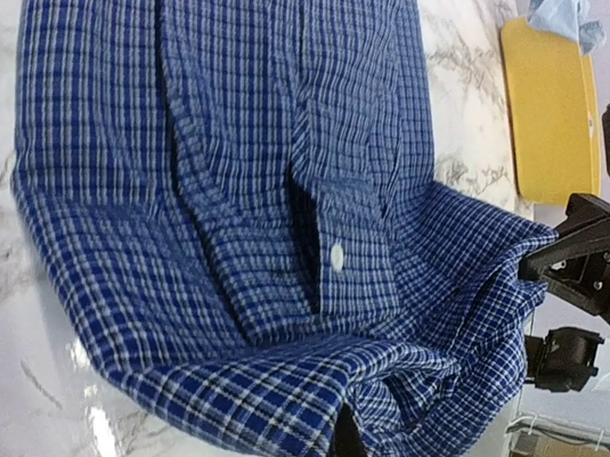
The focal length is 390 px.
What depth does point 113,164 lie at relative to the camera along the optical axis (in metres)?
0.139

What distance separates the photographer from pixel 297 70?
0.631 feet

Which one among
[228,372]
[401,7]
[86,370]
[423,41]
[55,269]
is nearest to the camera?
[228,372]

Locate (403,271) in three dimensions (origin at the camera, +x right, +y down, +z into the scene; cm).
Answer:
(6.4, 2.8, 24.4)

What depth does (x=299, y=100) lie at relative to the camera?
0.193 metres

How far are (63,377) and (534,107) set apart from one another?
1.855 ft

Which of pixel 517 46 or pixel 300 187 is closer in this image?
pixel 300 187

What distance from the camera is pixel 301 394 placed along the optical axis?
0.290 feet

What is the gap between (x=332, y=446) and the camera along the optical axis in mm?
71

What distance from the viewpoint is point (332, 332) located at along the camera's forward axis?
185mm

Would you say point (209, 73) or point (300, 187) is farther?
point (300, 187)

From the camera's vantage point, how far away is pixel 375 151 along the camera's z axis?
0.247 m

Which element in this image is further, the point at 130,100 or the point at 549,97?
the point at 549,97

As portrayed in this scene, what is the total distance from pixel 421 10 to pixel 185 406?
0.361 m

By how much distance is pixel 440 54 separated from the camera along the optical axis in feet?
1.103

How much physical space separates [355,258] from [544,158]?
40.5cm

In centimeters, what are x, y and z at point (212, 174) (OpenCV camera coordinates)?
(-4.2, -2.4, 16.9)

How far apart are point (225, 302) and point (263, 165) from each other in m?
0.068

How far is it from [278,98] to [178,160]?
61 millimetres

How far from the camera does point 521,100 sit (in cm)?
45.4

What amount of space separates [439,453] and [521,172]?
1.475ft

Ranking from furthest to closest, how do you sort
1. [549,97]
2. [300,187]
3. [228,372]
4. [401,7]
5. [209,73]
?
[549,97]
[401,7]
[300,187]
[209,73]
[228,372]

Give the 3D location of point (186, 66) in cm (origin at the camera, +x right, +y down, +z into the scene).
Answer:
(-5.4, -7.2, 15.6)
